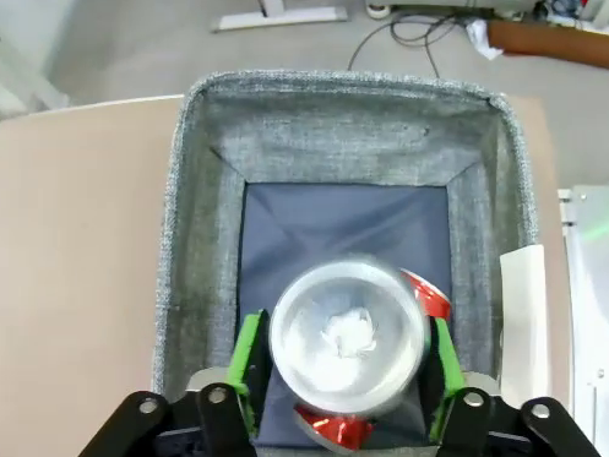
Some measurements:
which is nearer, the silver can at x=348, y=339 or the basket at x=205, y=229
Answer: The silver can is closest.
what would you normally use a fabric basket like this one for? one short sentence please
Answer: it's normally used for storing and tidying away small household items.
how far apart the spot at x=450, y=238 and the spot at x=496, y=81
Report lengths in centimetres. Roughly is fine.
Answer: roughly 110 cm
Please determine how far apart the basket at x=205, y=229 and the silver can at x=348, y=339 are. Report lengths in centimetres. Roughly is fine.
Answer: That's roughly 21 cm.
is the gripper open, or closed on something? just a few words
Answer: closed on something
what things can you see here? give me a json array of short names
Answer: ["fabric basket", "round silver object", "gripper", "table", "cables", "floor"]
